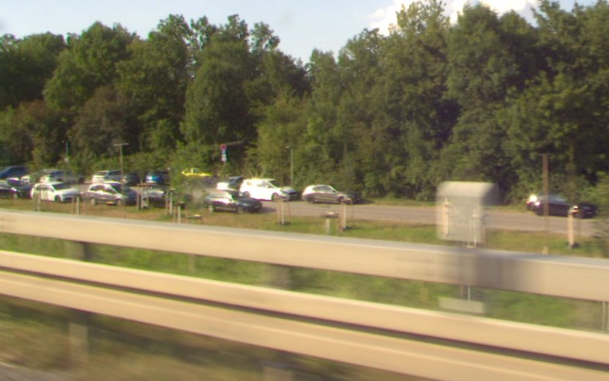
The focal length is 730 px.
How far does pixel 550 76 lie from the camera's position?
51.3 m

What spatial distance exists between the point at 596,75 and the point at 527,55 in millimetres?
5108

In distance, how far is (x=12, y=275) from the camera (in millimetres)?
5777

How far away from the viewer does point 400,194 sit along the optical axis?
184 ft

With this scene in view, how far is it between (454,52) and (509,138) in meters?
7.09

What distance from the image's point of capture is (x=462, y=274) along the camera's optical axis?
920 inches

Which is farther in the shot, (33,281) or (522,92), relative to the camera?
(522,92)

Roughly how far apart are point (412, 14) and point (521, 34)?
25.8 metres

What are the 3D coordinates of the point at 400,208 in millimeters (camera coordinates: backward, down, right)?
(-51302, 1224, 6846)

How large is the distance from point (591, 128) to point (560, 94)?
27.9 feet

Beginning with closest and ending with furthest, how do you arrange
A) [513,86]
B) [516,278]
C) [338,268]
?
1. [516,278]
2. [338,268]
3. [513,86]

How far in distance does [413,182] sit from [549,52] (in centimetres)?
1395

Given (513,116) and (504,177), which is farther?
(504,177)

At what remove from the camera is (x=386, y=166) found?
2287 inches

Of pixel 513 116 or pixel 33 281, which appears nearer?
pixel 33 281

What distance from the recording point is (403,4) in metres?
74.6

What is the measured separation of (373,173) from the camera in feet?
185

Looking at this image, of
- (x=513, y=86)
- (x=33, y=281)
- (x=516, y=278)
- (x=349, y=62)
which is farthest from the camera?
(x=349, y=62)

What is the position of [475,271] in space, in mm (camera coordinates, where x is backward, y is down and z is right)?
(-28242, 3064, 6708)

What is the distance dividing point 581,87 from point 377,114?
17.1 m

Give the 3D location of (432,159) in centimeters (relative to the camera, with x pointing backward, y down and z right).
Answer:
(-5388, -220, 955)

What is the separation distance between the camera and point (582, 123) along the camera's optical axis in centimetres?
4678

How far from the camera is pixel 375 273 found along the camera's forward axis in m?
27.7
